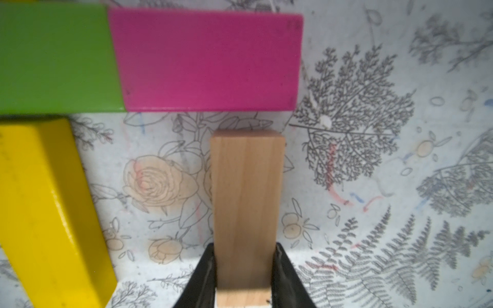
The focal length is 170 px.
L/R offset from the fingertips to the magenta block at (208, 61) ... Left by 12 mm
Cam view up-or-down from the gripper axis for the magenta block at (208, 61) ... Up
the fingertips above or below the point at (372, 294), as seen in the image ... Above
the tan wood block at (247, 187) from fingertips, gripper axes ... Right by 1 mm, up by 43 mm, back by 2 mm
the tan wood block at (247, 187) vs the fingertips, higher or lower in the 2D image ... Higher
